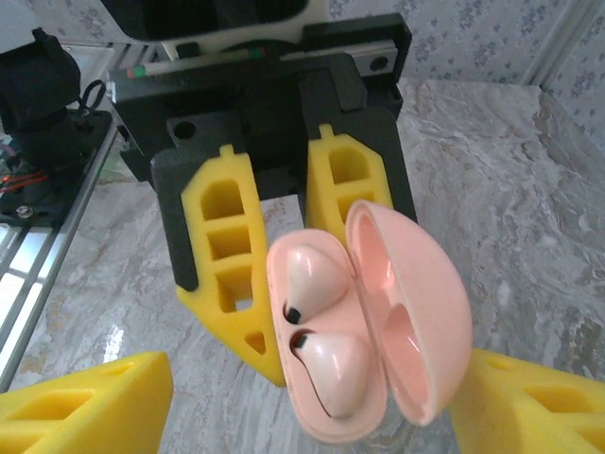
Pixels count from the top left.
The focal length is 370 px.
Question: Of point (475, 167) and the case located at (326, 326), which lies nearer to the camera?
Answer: case located at (326, 326)

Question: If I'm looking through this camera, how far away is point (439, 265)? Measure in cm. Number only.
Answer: 7.3

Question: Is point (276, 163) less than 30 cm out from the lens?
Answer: Yes.

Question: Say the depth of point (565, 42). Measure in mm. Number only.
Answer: 654

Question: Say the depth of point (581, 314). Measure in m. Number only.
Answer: 0.377

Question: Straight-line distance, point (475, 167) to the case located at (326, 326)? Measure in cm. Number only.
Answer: 50.2

